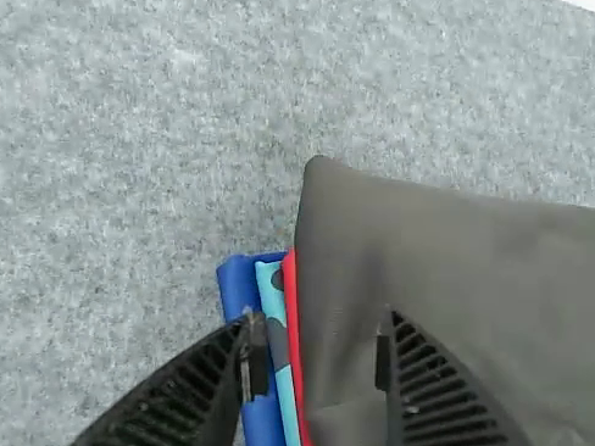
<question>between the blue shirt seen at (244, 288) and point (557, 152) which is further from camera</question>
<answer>point (557, 152)</answer>
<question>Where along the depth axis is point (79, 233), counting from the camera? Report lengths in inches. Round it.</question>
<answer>9</answer>
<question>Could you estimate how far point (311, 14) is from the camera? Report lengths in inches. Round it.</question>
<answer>12</answer>
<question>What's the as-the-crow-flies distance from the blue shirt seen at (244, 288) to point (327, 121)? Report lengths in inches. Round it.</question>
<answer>4</answer>
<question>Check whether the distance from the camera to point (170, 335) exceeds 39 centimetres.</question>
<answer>Nope.</answer>
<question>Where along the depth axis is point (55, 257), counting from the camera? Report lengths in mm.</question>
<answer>216</answer>
